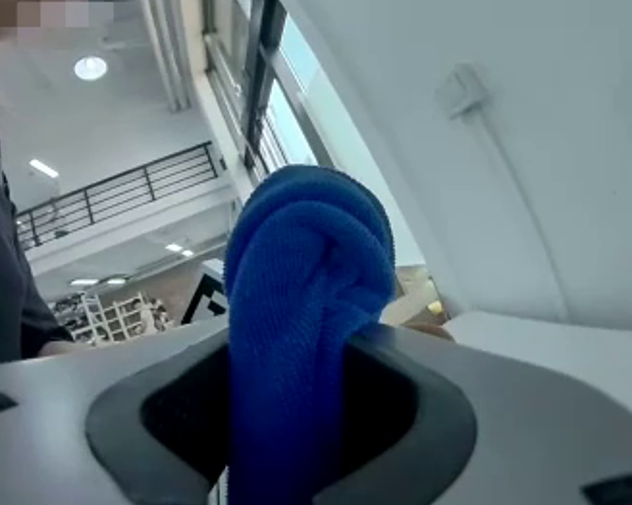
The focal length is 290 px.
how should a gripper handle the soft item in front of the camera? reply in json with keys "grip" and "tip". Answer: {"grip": "pinch a fold of the fabric firmly", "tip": "lift it slowly so it doesn't snag or slip out"}
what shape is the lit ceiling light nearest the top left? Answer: it's round, like a disc.
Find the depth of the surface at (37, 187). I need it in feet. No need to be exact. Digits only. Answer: 12
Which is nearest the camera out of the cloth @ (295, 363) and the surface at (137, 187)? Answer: cloth @ (295, 363)
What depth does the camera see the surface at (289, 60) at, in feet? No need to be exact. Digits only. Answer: 6
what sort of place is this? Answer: a big indoor room with an upper balcony
